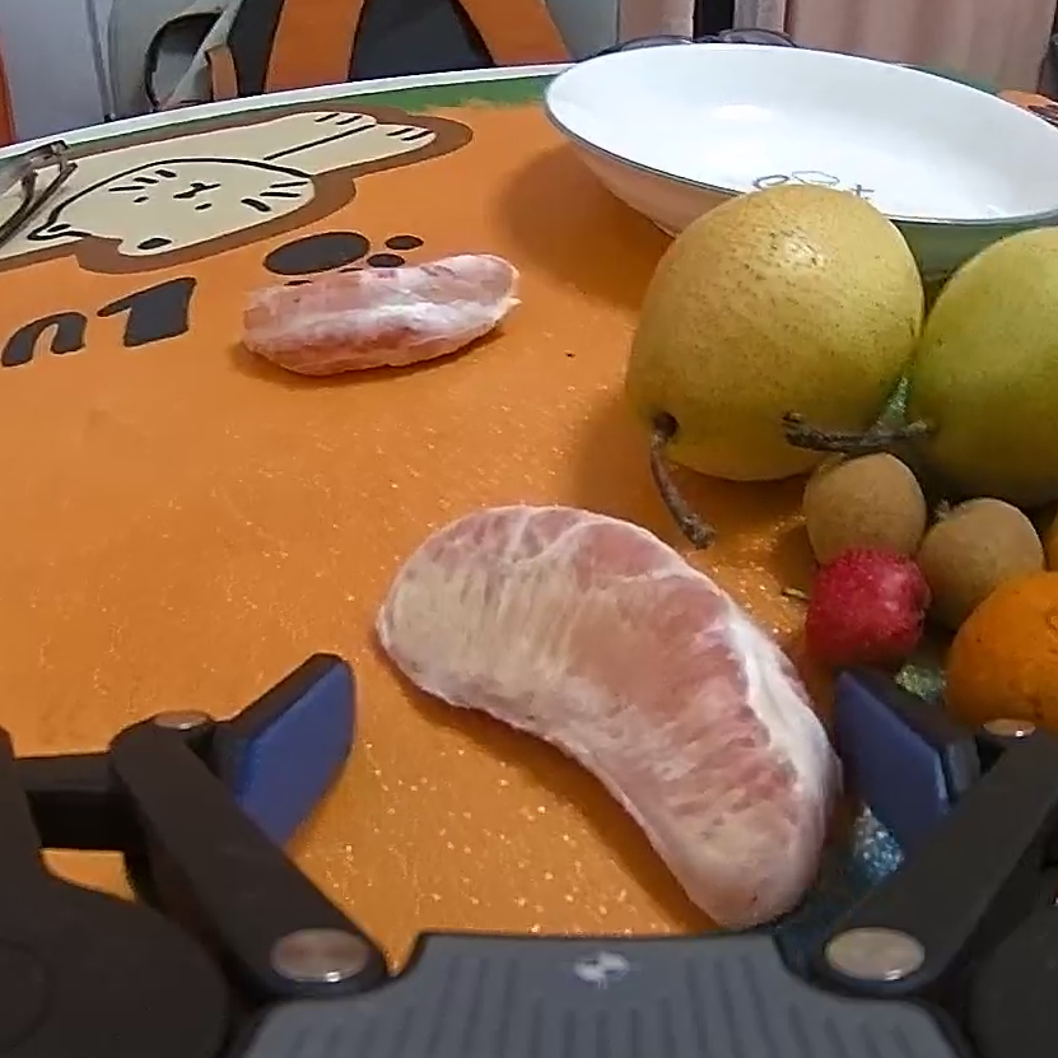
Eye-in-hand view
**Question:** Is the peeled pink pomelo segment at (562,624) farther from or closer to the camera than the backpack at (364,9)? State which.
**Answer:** closer

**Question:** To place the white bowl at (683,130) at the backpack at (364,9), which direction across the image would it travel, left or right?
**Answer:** left

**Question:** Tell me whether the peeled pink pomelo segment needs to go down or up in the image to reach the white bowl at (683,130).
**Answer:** up

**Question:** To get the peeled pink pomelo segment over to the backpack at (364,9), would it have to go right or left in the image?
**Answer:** left

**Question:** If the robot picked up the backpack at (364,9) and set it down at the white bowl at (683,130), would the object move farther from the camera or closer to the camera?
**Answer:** closer

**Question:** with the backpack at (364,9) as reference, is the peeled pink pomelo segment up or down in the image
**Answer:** down

